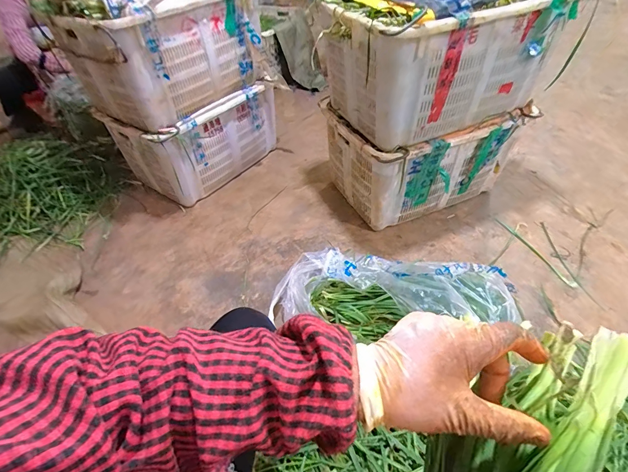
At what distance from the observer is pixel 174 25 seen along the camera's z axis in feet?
3.419

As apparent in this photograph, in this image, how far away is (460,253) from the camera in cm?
124.3

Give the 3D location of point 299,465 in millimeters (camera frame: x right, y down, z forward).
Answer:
(-31, 478, 703)

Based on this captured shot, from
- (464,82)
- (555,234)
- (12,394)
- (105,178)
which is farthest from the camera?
(105,178)

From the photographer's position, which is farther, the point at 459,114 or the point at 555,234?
the point at 555,234

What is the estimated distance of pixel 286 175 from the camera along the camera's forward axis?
5.263 ft

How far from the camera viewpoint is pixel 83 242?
4.398 feet

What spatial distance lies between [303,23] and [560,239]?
6.683 feet

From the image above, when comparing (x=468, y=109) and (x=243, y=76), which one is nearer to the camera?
(x=468, y=109)

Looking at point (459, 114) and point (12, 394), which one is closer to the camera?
point (12, 394)

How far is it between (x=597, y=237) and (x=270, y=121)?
1.428 m

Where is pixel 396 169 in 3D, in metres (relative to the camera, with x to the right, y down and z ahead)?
(0.262, -0.213, 1.076)

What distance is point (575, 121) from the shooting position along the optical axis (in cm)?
195.4

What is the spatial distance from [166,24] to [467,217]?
1255mm

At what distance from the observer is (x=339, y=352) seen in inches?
9.57

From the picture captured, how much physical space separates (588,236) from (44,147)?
2365 millimetres

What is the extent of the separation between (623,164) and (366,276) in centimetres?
156.5

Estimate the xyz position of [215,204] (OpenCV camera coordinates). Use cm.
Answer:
(-43.5, -13.8, 149.0)

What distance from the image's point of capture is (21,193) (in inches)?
57.79

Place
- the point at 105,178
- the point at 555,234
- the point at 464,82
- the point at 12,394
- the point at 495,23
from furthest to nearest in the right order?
the point at 105,178 → the point at 555,234 → the point at 464,82 → the point at 495,23 → the point at 12,394

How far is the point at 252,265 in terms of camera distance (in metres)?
1.235

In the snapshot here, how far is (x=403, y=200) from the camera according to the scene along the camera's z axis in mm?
1218

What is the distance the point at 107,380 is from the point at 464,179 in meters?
1.318
